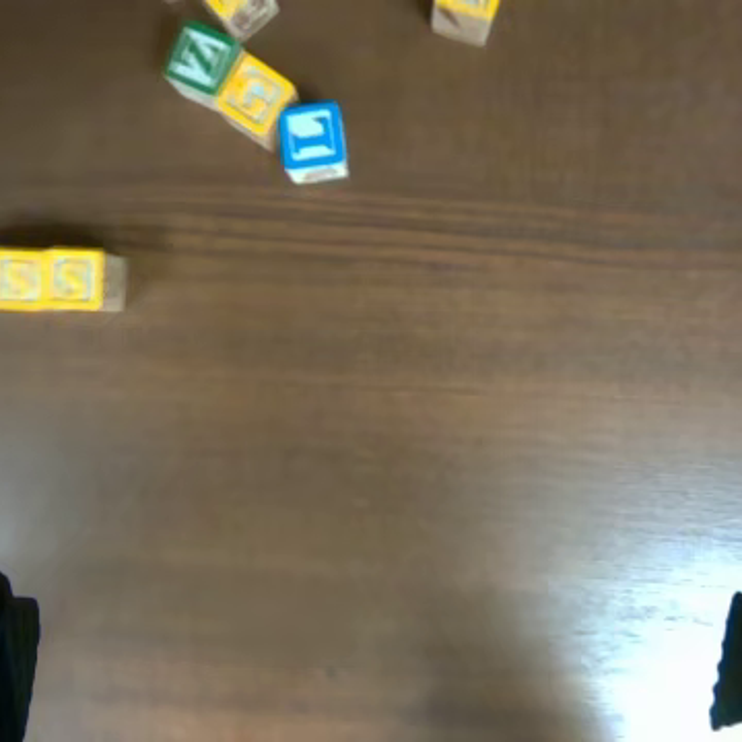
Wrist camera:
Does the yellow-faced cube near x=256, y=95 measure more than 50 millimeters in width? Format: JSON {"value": false}
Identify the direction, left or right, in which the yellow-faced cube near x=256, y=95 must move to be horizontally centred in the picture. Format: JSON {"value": "right"}
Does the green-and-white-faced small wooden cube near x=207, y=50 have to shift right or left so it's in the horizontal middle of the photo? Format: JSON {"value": "right"}
